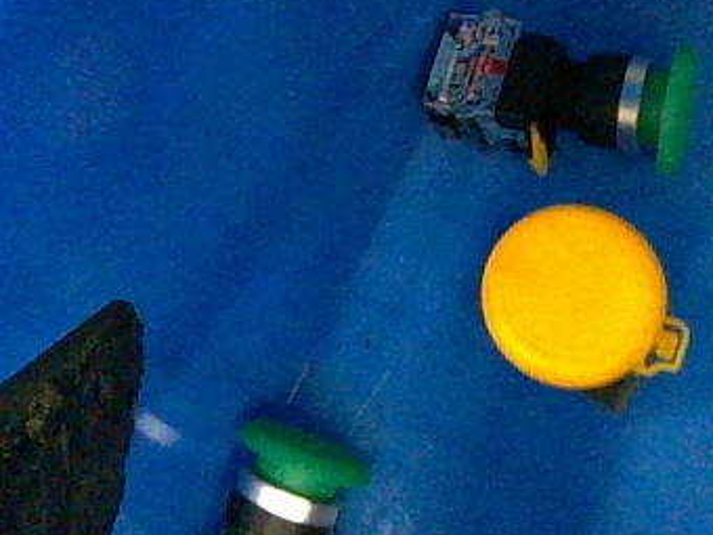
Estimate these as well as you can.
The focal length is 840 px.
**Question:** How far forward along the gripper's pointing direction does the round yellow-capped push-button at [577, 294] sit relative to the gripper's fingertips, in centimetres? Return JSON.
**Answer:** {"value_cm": 7.5}

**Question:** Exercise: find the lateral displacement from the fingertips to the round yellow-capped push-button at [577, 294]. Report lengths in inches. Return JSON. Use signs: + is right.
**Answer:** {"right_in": 1.3}

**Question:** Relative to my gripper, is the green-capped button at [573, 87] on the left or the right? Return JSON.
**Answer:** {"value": "right"}

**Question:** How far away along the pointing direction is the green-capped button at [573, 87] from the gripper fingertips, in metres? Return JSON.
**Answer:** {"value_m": 0.145}

